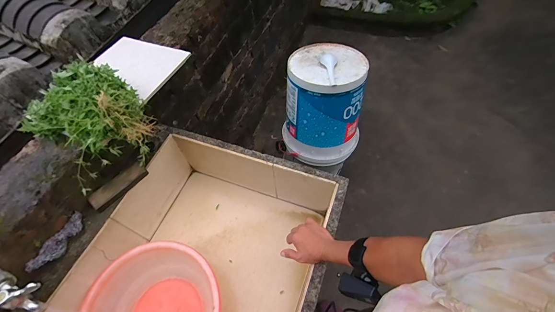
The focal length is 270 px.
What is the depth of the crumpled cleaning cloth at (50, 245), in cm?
62.0
